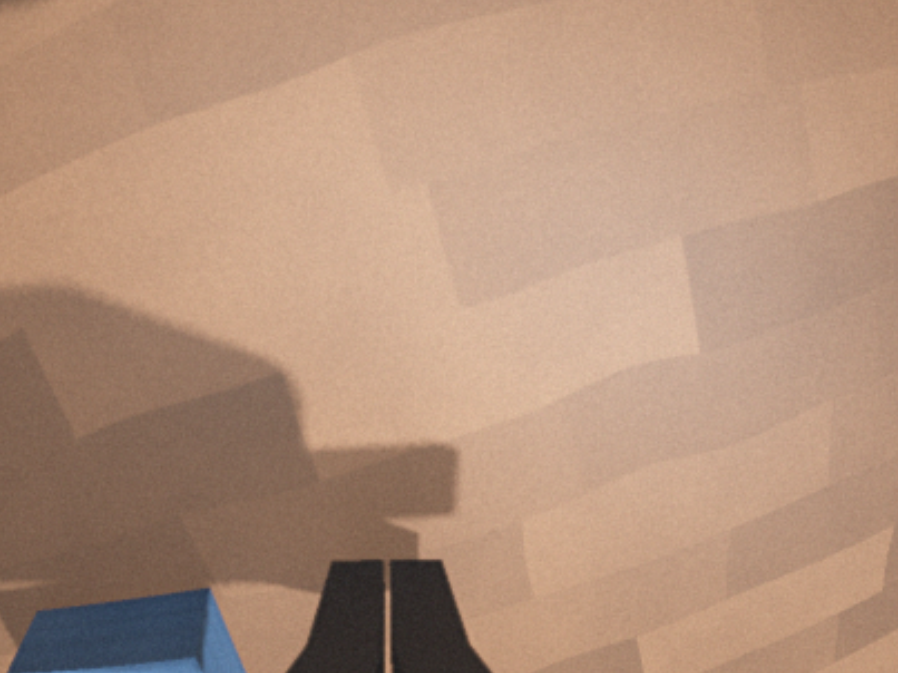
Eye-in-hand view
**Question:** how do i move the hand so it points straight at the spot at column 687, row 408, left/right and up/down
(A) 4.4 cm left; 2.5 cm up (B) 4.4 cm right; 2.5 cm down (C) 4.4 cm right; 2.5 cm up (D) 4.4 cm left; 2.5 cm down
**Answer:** (C)

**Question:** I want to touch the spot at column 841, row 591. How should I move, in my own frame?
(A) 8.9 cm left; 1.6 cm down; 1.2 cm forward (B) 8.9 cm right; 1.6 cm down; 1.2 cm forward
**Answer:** (B)

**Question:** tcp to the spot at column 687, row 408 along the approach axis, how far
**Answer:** 0.8 cm.

